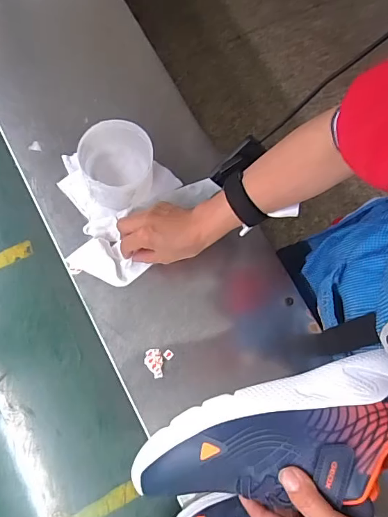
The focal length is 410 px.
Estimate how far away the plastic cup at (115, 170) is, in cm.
54.0
